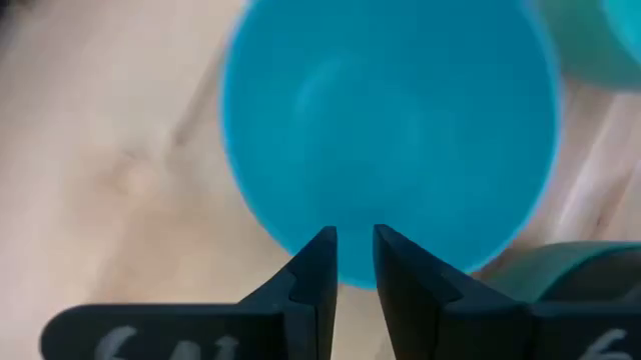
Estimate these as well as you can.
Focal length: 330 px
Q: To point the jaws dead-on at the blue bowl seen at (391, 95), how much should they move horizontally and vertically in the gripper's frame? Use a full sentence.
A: The in-plane displacement from the gripper axis to the blue bowl seen at (391, 95) amounts to 3.0 cm to the right and 3.9 cm up.
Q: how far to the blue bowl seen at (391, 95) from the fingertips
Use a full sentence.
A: From the end effector fingertips to the blue bowl seen at (391, 95) it is 11.4 cm.
